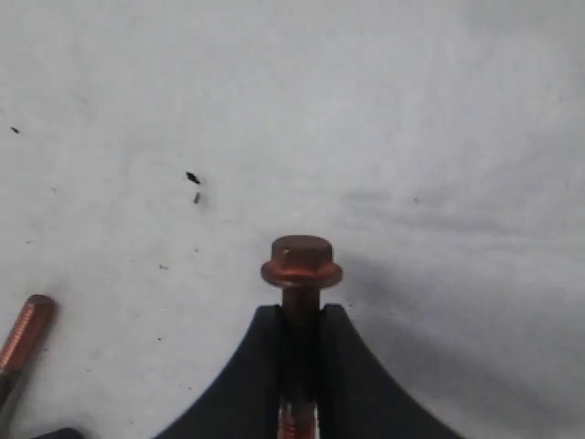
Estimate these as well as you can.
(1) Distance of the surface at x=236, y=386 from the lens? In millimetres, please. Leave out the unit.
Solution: 73
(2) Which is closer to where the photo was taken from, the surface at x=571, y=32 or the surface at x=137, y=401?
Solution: surface at x=571, y=32
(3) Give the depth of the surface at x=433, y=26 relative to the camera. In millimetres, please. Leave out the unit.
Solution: 129
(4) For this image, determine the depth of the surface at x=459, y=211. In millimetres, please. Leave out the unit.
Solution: 131
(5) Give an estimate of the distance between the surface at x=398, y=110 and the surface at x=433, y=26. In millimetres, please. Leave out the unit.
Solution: 25
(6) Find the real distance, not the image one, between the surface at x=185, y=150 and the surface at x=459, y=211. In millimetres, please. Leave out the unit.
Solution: 88
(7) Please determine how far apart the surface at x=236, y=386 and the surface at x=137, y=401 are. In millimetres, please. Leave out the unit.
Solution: 104
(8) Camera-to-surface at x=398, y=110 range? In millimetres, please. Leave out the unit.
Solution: 132
